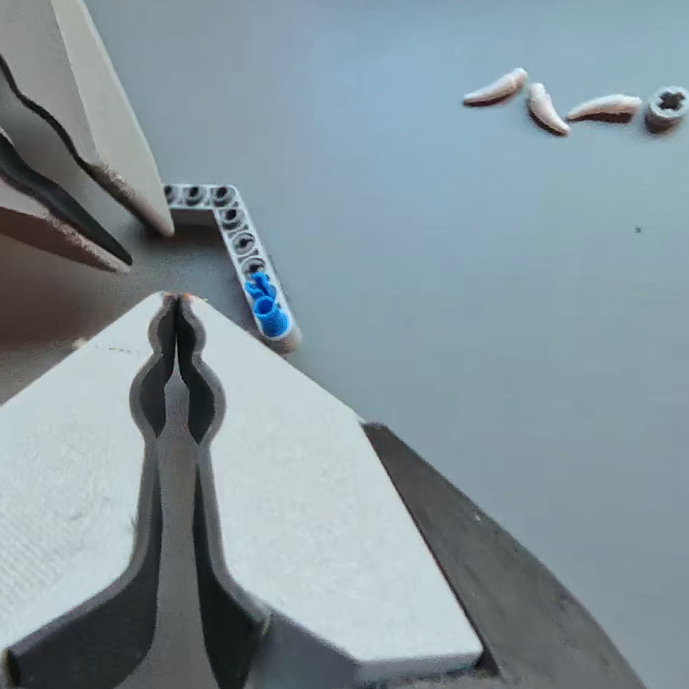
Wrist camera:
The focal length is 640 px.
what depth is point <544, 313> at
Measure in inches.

The depth is 6.1 in.

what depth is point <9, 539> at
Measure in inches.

The depth is 2.7 in.

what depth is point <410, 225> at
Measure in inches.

The depth is 6.4 in.

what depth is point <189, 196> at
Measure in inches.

The depth is 6.3 in.

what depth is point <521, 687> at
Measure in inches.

The depth is 2.7 in.

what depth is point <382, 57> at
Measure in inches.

The depth is 6.9 in.

